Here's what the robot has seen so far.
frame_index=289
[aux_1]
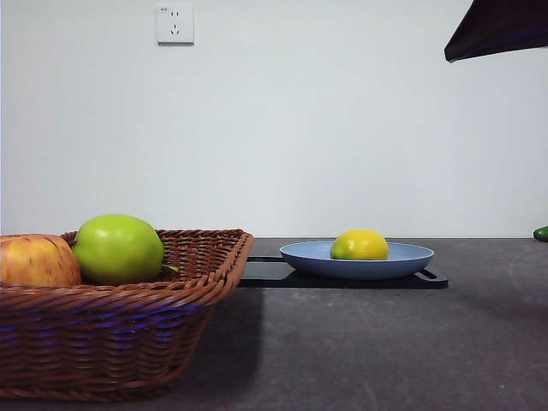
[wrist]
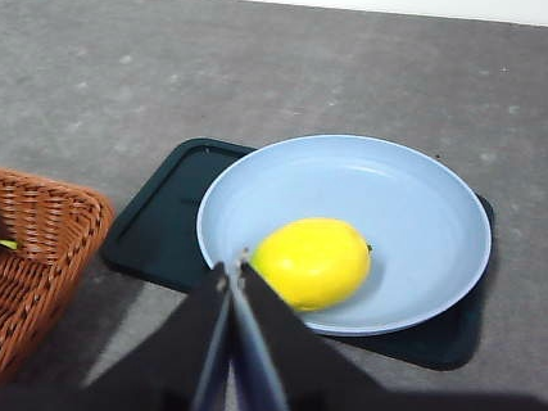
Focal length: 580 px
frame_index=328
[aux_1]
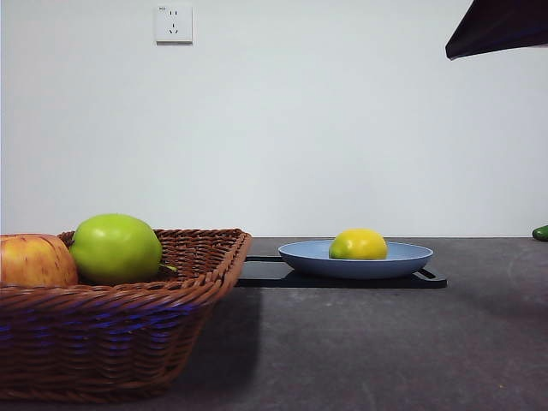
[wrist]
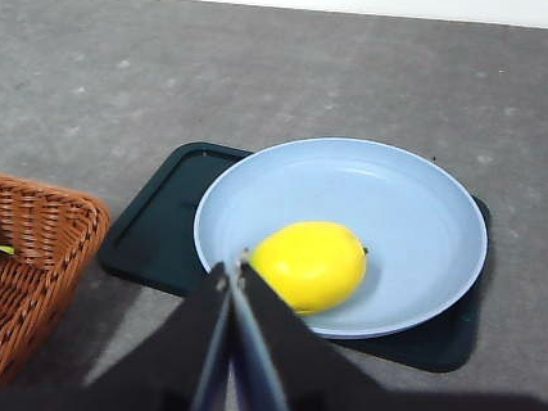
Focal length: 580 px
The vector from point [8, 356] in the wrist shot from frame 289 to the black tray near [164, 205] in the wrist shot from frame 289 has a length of 18.7 cm.
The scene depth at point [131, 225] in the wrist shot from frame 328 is 44.8 cm.
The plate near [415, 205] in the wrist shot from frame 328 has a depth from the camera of 44.0 cm.
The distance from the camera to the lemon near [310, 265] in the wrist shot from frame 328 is 34.6 cm.
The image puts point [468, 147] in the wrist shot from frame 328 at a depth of 51.7 cm.
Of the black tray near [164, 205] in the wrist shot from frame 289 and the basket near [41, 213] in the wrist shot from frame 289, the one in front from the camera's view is the basket.
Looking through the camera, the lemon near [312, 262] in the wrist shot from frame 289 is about 34.4 cm away.
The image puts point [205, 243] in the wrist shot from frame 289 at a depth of 39.4 cm.
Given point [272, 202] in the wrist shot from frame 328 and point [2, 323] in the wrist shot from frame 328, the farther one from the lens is point [272, 202] in the wrist shot from frame 328.
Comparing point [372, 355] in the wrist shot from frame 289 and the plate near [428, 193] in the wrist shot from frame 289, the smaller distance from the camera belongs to point [372, 355] in the wrist shot from frame 289.
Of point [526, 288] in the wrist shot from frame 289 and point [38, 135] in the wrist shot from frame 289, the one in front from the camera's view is point [526, 288] in the wrist shot from frame 289.
